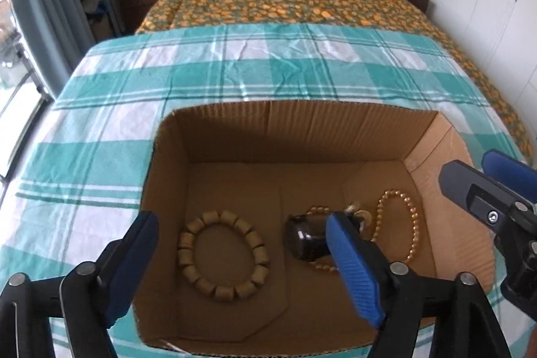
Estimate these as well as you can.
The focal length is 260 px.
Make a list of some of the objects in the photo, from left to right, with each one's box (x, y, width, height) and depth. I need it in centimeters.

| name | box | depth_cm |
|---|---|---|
| cardboard box | [134, 101, 360, 256] | 29.8 |
| wooden bead bracelet | [177, 210, 93, 92] | 23.4 |
| gold bead bracelet | [371, 189, 49, 75] | 24.3 |

